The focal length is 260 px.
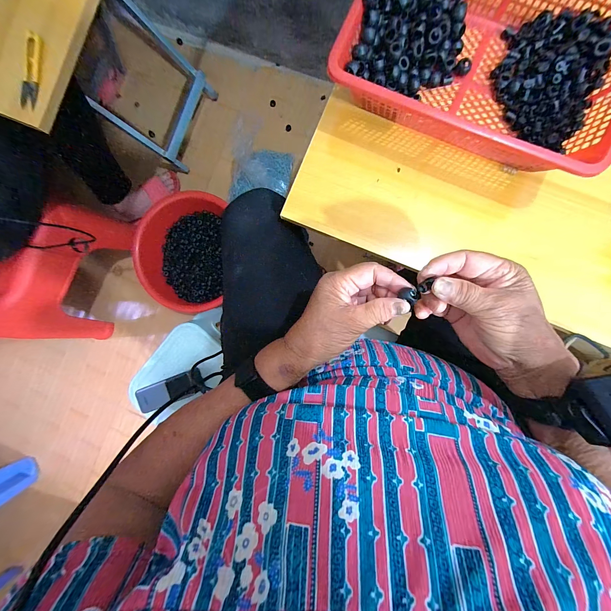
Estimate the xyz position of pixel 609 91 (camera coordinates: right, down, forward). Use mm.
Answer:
(321, -226, 276)

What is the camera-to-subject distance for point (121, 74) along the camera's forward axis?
0.903 meters

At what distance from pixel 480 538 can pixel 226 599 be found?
0.128m

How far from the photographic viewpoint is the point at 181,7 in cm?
81.5

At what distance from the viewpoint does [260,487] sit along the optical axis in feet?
0.530

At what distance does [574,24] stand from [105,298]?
1.231 m

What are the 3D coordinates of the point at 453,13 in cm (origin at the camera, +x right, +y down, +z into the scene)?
(17.3, -34.1, 30.6)

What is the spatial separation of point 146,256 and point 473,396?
2.843 ft

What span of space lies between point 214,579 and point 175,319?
2.774ft

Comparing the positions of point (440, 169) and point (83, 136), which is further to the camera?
point (83, 136)

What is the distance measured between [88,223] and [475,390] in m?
1.066

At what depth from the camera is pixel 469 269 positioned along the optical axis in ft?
0.766

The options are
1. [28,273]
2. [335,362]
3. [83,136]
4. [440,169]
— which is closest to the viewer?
[335,362]

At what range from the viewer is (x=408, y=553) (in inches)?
5.17

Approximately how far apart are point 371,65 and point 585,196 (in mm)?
310

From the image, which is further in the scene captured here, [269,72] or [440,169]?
[269,72]

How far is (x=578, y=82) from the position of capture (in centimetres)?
28.9

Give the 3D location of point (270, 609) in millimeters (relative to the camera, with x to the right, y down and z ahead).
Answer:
(-16, 138, 118)

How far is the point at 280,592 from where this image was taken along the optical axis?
0.402ft

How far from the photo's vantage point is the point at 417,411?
211 millimetres

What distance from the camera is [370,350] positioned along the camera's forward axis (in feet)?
1.006

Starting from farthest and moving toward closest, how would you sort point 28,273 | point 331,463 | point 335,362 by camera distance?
point 28,273, point 335,362, point 331,463
